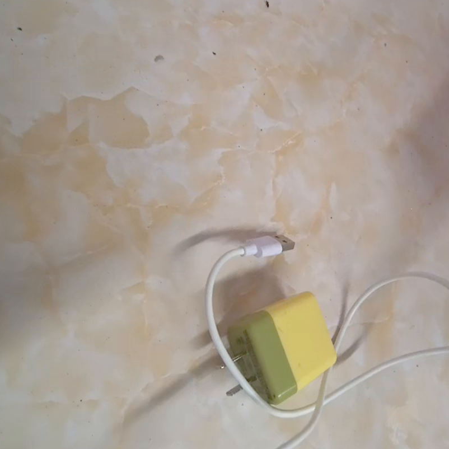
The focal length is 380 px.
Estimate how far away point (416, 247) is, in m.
0.300
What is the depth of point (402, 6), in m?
0.356
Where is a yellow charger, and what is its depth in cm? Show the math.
Position in the image: (283, 352)
Edges: (240, 369), (328, 331)
Apparent size = sqrt((328 - 240)^2 + (369 - 331)^2) = 96 px
Real size ≈ 5.0 cm
Depth = focal length * real size / apparent size = 380 * 5.0 / 96 = 19.8 cm
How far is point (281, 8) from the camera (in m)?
0.265
